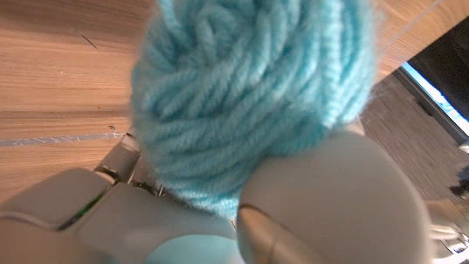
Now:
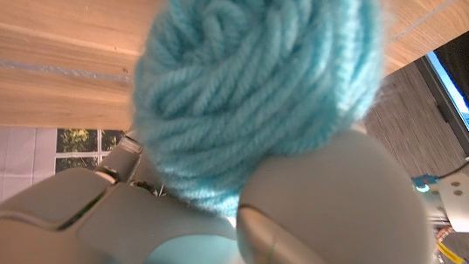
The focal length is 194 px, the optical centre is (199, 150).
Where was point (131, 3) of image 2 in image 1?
[112, 59]
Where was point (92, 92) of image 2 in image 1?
[76, 155]
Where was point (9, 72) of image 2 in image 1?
out of view
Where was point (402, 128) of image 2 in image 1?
[390, 128]
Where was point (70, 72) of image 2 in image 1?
[49, 141]
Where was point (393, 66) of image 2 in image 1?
[379, 75]
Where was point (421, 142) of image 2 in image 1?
[412, 139]
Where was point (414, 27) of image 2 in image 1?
[396, 38]
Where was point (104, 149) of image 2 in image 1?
hidden
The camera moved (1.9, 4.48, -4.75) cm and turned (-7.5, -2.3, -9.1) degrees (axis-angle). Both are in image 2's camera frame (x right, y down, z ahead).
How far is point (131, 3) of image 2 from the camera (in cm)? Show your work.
Same point in image 1: (112, 59)
Lens distortion: small, but non-square pixels can throw off triangulation
Depth ≈ 30.5 cm
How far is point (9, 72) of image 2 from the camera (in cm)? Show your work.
Same point in image 1: out of view, so can't triangulate
Depth ≈ 37.9 cm
